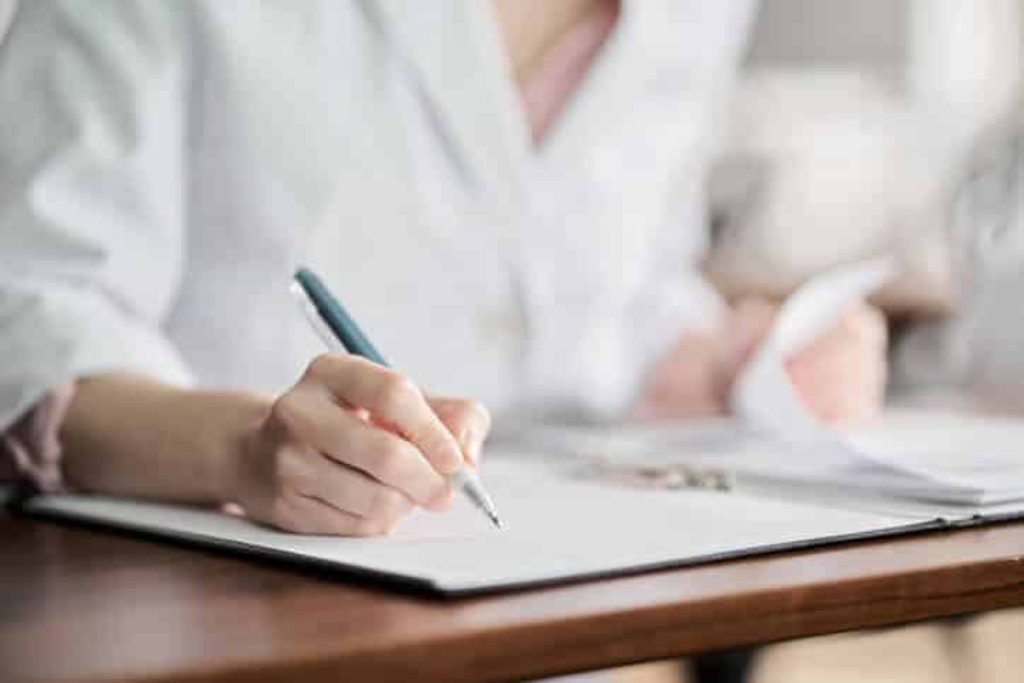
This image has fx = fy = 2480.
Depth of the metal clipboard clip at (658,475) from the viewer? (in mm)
about 1066 millimetres
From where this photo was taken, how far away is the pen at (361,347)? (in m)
about 0.97 metres
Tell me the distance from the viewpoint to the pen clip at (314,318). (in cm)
about 98 centimetres
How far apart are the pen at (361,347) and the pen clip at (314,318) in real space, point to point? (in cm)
about 3 centimetres
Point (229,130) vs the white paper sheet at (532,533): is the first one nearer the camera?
no
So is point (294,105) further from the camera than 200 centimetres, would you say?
no
